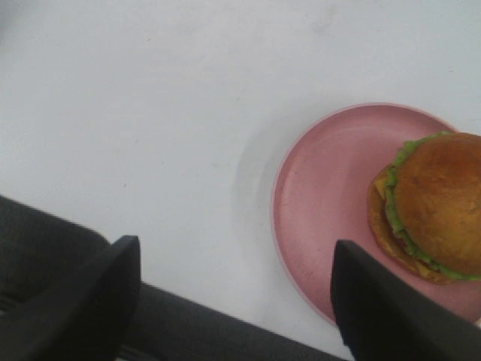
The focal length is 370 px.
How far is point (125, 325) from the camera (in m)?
0.106
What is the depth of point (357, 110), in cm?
34.1
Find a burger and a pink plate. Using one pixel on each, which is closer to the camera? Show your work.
Burger: at (432, 204), depth ≈ 25.9 cm
Pink plate: at (323, 204), depth ≈ 33.3 cm
Depths: 25.9 < 33.3
Closer to the camera: burger
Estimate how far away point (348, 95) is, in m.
0.379
